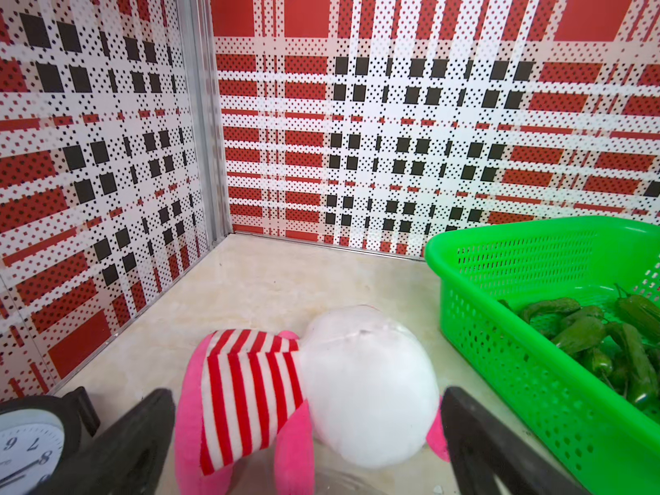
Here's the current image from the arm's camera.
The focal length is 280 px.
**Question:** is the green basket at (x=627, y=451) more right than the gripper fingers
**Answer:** Yes

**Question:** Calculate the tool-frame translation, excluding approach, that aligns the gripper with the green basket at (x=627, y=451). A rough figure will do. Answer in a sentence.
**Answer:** The alignment correction needed for the green basket at (x=627, y=451) in the gripper's frame is 19 centimetres right and 9 centimetres down.

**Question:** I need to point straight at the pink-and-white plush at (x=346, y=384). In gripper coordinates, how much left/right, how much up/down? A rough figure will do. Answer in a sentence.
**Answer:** The sideways and vertical offset from the gripper's axis to the pink-and-white plush at (x=346, y=384) is 3 centimetres right and 7 centimetres down.

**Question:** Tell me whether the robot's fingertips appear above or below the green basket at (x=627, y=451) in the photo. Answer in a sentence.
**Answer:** The robot's fingertips appear above the green basket at (x=627, y=451) in the photo.

